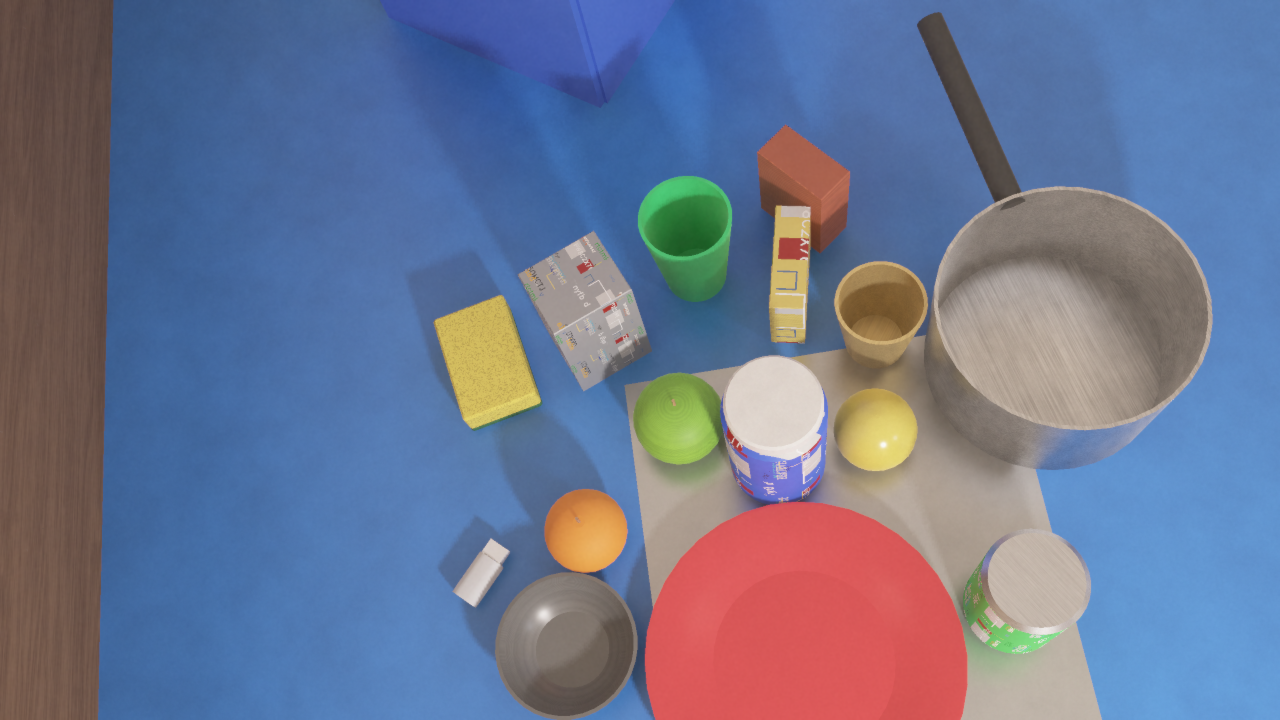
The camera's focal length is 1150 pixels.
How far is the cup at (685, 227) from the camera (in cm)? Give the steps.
Physical size ~ 11.0 cm
Edges: (685, 176), (685, 299)
Apparent size = 299 - 176 = 123 px
Depth = focal length * physical size / apparent size = 1150 * 11.0 / 123 = 102.8 cm
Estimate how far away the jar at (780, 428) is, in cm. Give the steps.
Physical size ~ 7.4 cm
Edges: (724, 435), (826, 423)
Apparent size = sqrt((826 - 724)**2 + (435 - 423)**2) = 103 px
Depth = focal length * physical size / apparent size = 1150 * 7.4 / 103 = 82.6 cm
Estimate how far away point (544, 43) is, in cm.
106.7
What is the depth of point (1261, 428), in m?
0.93
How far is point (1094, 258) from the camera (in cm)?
97.7
